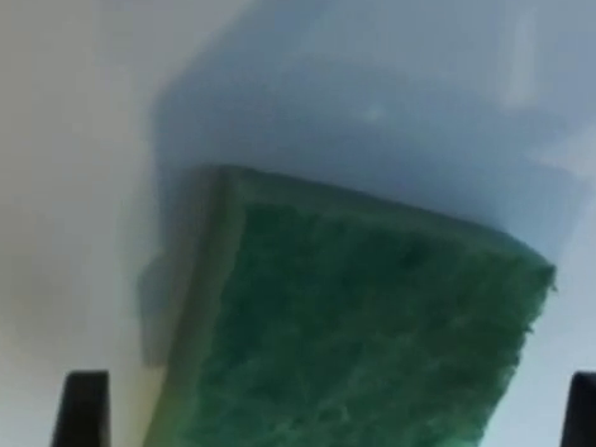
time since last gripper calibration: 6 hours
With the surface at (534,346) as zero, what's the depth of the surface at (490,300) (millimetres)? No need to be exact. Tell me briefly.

-30 mm.

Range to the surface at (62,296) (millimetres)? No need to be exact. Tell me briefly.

168 mm or so.

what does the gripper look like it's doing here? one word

Grasping

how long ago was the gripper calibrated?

The gripper was last calibrated 6 hours ago.

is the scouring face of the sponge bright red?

No, it's dark green.

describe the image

A close-up of a sponge with a green scouring pad lying on a pale, shiny surface, with dark gripper tips at the lower left and right edges.

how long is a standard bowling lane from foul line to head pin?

60 feet, about 18.3 m

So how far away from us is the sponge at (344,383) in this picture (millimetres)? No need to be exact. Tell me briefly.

172 mm, roughly.

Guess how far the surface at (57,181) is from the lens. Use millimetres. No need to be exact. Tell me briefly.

I'd say 161 mm.

